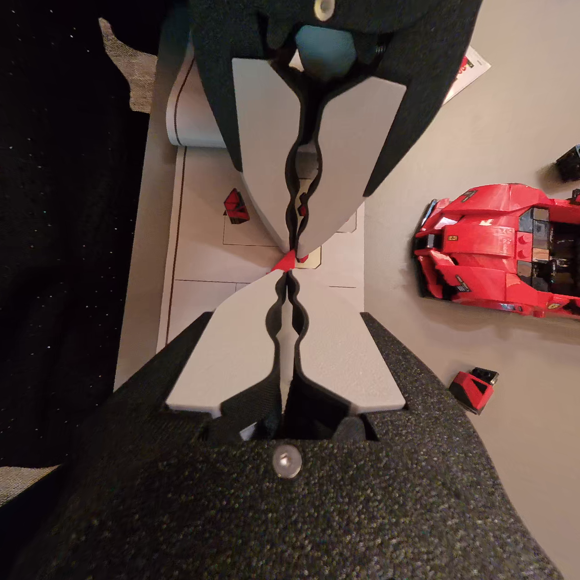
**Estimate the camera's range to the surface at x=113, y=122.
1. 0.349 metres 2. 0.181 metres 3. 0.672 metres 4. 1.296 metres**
2

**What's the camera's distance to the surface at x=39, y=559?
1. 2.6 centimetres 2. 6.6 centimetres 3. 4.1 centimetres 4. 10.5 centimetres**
3

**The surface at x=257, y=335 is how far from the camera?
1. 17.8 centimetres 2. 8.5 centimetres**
2

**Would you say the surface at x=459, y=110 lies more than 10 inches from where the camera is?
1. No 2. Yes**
1

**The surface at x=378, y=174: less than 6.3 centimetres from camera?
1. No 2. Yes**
1

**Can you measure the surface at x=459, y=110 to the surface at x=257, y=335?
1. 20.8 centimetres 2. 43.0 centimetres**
1

